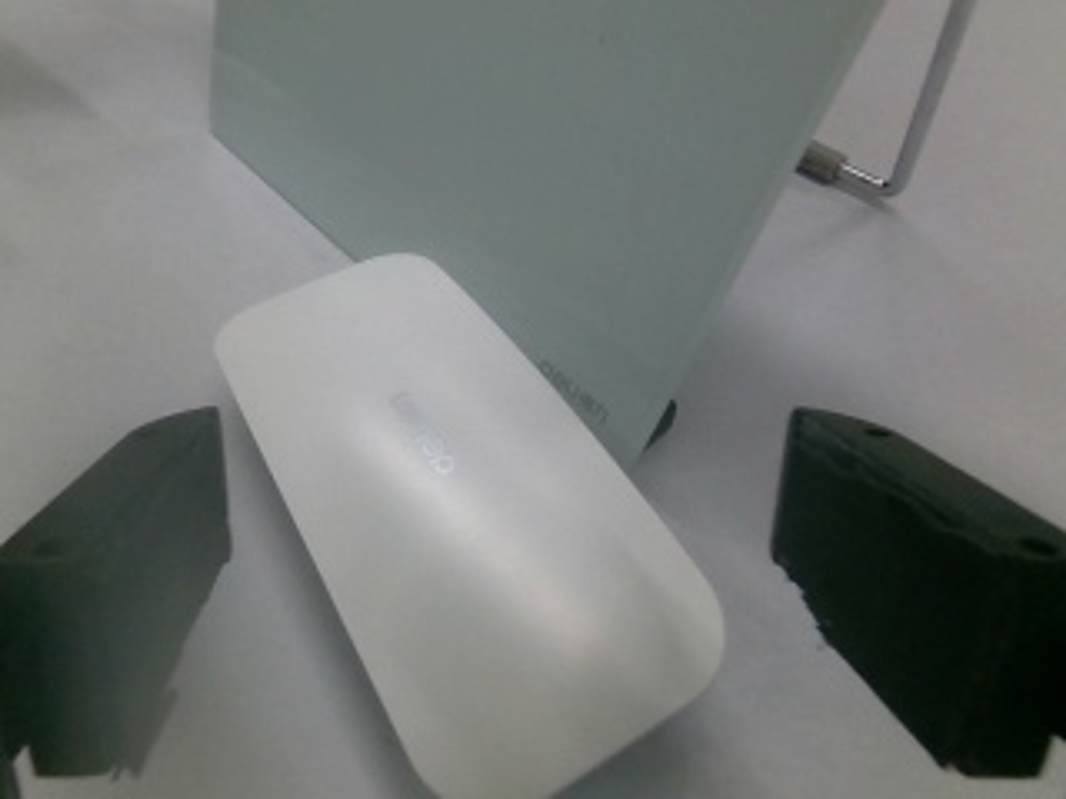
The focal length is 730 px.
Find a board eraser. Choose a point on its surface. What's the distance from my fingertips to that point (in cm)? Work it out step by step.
Where the fingertips would meet: at (495, 441), depth ≈ 11.2 cm
Board eraser: at (458, 514), depth ≈ 13.2 cm
Ahead = object depth − fingertip depth = 13.2 − 11.2 = 2.0 cm
Right of the fingertips ≈ -0.5 cm
Down from the fingertips ≈ 1.5 cm
Distance = √(ahead² + right² + down²) = √(2.0² + (-0.5)² + 1.5²) = 2.5 cm
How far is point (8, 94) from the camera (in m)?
0.309
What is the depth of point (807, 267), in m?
0.214
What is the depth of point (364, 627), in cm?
12.5
